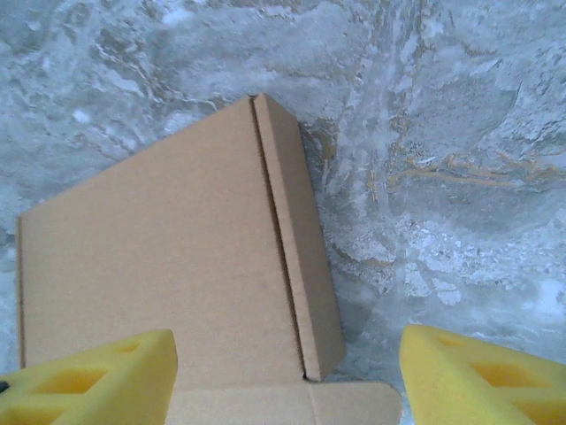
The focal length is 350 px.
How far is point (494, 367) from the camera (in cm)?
7.1
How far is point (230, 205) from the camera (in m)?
0.202
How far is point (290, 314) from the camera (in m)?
0.178
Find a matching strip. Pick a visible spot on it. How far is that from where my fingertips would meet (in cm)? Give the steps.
Where the fingertips would meet: at (288, 343), depth ~ 9.3 cm
Matching strip: at (301, 257), depth ~ 18.6 cm
Forward = object depth - fingertip depth = 18.6 - 9.3 = 9.3 cm
Right of the fingertips ~ 0.8 cm
Down from the fingertips ~ -1.2 cm
Straight-line distance = sqrt(forward**2 + right**2 + down**2) = sqrt(9.3**2 + 0.8**2 + (-1.2)**2) = 9.4 cm
